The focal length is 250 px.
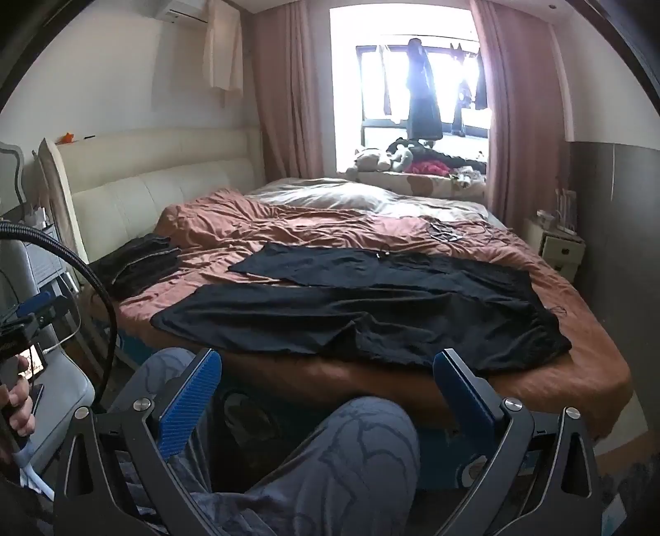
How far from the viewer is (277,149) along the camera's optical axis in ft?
6.164

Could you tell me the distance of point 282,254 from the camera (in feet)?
2.336

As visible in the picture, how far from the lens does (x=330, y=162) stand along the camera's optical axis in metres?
1.862

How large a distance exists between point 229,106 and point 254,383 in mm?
1968

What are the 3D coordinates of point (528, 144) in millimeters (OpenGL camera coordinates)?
(1358, 928, -1190)

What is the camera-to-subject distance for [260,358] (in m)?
0.364

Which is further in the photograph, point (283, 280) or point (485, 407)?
point (283, 280)

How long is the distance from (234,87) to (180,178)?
0.825 meters

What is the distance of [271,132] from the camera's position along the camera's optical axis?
182.0 cm

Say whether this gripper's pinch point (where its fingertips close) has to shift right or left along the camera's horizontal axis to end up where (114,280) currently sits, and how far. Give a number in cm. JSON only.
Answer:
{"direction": "left", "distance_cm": 49.0}

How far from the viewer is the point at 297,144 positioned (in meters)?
1.808

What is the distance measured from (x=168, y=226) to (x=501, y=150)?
1.843 meters

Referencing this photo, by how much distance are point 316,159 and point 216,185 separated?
30.29 inches

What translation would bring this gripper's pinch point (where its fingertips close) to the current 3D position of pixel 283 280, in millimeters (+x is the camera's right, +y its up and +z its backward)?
(-96, 41, -456)

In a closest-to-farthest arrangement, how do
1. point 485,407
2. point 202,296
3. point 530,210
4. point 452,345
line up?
point 485,407 → point 452,345 → point 202,296 → point 530,210

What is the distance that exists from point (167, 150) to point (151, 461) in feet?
5.246

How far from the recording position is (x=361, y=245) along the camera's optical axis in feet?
2.526

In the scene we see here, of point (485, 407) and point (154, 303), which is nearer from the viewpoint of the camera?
point (485, 407)

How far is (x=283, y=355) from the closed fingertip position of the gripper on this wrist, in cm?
25.1

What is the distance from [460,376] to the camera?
8.7 centimetres

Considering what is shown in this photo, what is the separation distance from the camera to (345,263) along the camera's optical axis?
65.5 cm

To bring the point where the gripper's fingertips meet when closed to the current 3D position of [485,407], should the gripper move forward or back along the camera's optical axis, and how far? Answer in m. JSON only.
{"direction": "back", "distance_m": 0.060}

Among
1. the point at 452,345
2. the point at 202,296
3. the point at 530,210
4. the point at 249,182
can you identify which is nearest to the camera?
the point at 452,345

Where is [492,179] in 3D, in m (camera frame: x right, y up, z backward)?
(1.059, 0.660, -1.342)

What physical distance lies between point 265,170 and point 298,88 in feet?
2.432

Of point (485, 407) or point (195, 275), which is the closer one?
point (485, 407)

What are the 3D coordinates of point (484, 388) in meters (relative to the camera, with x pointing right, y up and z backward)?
(0.057, -0.038, -0.078)
